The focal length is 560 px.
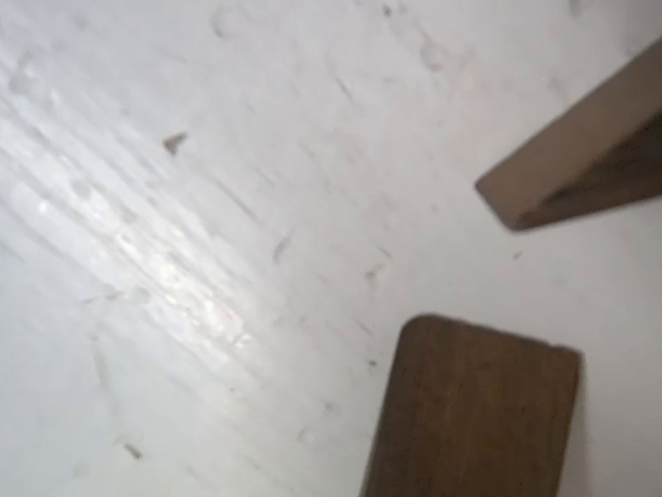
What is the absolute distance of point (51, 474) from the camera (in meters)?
0.099

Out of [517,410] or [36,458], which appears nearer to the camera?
[517,410]

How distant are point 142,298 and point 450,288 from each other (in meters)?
0.046

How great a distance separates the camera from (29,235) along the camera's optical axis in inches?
3.53

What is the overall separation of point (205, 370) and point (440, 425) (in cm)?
3.8

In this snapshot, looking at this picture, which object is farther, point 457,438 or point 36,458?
point 36,458

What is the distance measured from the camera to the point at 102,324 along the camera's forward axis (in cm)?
9.2

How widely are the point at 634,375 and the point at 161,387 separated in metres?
0.076

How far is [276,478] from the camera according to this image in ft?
0.311

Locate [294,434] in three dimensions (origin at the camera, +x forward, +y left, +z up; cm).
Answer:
(9.2, 0.5, -2.9)

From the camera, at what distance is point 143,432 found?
9.5 cm

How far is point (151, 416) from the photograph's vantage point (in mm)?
95

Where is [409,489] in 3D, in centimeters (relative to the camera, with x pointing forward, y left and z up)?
(7.8, -1.2, -3.3)

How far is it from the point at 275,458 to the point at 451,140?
55 millimetres

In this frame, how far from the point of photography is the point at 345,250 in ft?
0.277

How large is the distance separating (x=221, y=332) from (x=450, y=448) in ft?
0.126

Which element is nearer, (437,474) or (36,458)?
(437,474)

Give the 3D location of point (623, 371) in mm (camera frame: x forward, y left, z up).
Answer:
(83, -48, -18)

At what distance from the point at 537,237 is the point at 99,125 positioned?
62 millimetres

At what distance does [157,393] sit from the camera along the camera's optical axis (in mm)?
94

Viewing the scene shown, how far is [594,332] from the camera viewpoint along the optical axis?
8.2 centimetres
